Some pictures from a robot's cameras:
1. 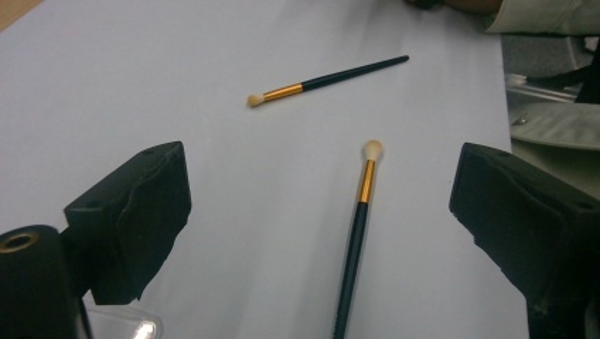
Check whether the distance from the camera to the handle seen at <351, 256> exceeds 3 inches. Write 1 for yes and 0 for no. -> 1
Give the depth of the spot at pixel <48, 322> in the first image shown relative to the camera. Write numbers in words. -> two inches
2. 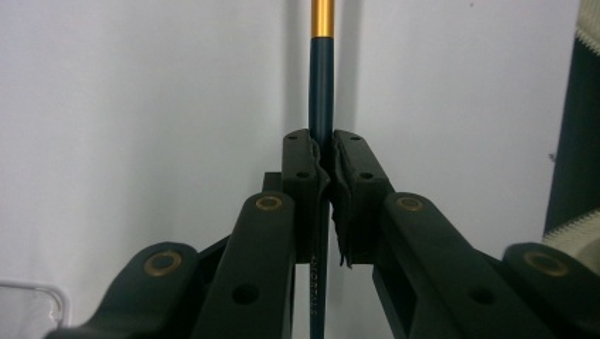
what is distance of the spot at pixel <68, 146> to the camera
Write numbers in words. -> five inches
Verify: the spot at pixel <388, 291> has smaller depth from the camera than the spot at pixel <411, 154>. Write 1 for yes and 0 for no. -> 1
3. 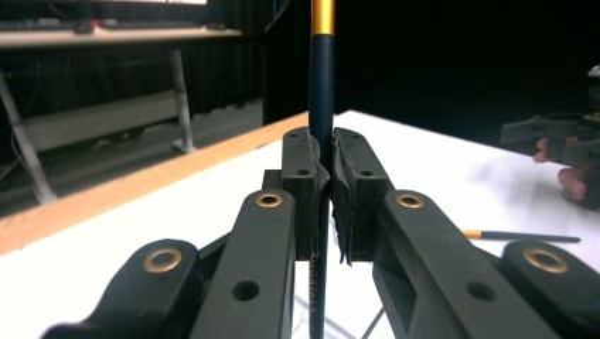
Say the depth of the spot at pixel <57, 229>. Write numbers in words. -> thirteen inches
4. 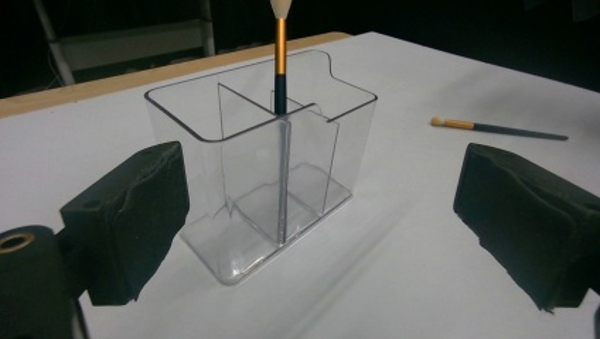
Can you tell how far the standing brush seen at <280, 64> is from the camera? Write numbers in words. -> eight inches
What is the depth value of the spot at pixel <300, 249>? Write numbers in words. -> eight inches
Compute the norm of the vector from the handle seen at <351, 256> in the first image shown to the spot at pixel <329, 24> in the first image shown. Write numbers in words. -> ten inches
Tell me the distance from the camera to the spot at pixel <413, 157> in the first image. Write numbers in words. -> nine inches
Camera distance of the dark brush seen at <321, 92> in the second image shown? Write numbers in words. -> four inches
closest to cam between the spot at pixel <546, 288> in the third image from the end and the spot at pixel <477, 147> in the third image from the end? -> the spot at pixel <546, 288> in the third image from the end
